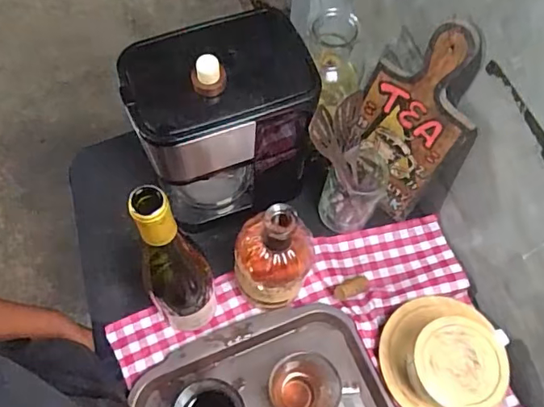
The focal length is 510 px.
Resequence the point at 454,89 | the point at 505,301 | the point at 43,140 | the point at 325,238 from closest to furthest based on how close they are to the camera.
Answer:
the point at 454,89 < the point at 505,301 < the point at 325,238 < the point at 43,140

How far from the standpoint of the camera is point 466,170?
0.64 meters

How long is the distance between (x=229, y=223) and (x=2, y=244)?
3.341 feet

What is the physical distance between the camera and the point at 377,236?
0.73m

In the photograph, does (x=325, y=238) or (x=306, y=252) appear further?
(x=325, y=238)

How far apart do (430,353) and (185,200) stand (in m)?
0.36

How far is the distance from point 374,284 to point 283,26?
0.37m

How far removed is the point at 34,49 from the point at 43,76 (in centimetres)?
11.1

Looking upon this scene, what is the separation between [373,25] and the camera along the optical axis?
0.77 meters

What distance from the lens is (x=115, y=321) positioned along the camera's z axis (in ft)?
2.17

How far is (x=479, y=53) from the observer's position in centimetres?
54.5

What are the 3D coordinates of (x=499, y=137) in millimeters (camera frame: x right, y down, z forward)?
(254, -74, 570)

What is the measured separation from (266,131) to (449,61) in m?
0.28

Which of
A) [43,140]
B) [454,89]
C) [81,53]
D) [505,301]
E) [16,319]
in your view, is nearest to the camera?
[16,319]

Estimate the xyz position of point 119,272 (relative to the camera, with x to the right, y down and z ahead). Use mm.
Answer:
(-209, 93, 691)

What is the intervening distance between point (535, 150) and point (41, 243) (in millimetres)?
1319

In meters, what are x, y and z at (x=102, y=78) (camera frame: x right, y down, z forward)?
(-0.569, -0.421, 1.694)

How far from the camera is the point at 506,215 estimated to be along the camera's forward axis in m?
0.60

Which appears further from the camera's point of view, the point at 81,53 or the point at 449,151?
the point at 81,53

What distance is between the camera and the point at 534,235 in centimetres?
55.9

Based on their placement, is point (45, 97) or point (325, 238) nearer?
point (325, 238)

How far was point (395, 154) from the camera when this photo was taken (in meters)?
0.68

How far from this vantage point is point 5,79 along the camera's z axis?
164.0 cm
